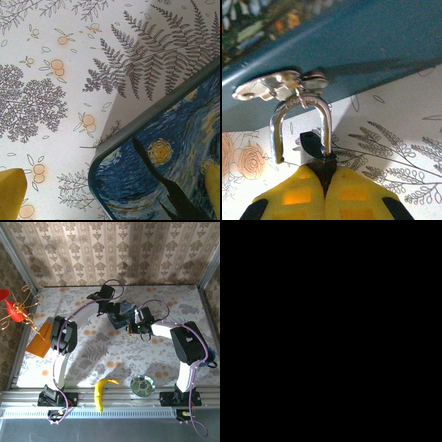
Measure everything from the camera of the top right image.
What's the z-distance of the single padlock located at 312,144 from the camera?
Around 9.4cm
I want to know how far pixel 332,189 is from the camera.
Around 6.9cm
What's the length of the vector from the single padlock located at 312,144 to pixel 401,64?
Around 5.8cm
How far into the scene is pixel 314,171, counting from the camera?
Around 8.7cm
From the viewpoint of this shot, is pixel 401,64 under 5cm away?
No
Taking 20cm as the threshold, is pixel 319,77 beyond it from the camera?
No
